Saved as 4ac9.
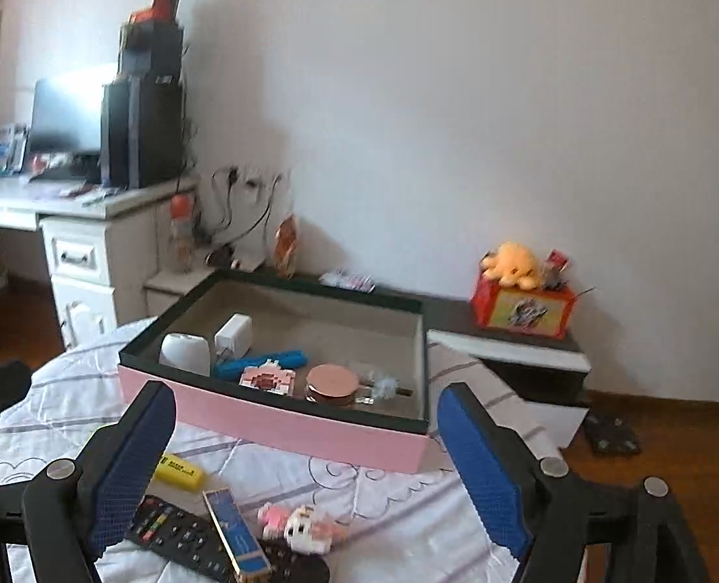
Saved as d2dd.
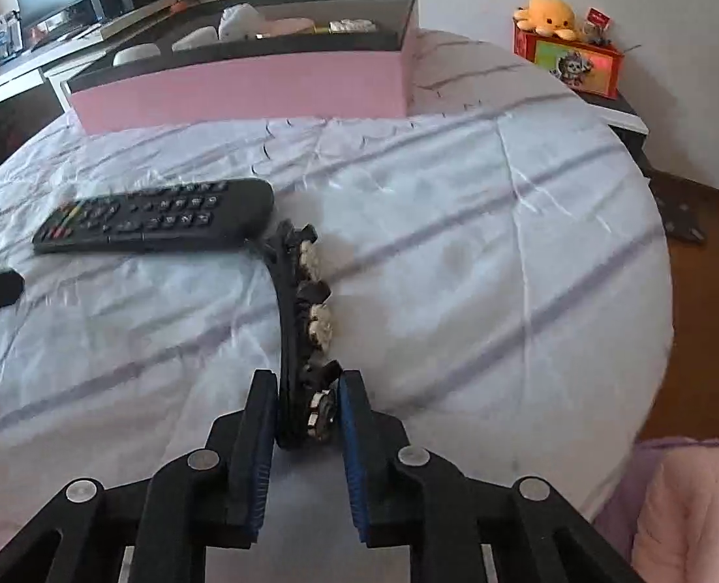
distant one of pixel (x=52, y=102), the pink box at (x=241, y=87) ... pixel (x=52, y=102)
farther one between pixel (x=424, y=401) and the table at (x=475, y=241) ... table at (x=475, y=241)
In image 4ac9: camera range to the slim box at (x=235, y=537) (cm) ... 21
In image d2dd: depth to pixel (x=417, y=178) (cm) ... 19
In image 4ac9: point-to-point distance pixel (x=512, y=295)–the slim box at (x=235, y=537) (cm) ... 117
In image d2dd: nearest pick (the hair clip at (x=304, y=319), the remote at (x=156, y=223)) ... hair clip
